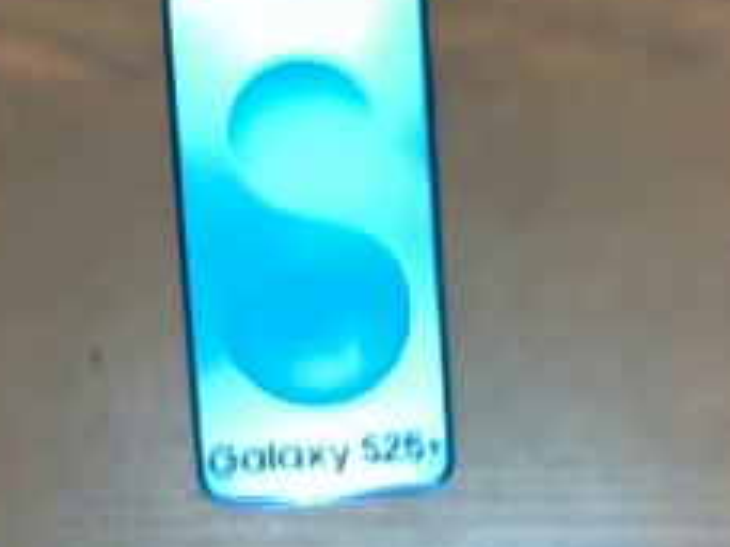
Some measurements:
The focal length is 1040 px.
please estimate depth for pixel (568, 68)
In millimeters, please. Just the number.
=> 306
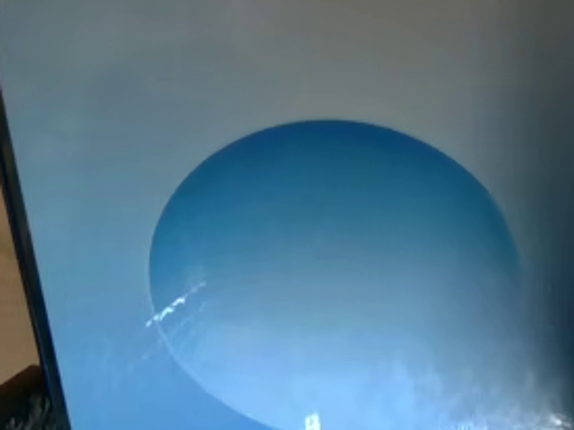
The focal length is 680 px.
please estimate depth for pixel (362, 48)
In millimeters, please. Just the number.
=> 72
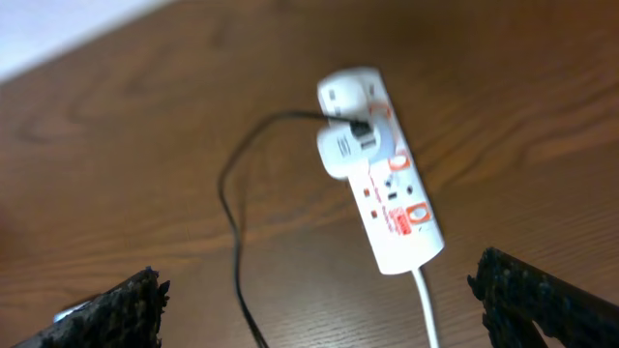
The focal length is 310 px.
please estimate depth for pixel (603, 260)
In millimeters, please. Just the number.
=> 280
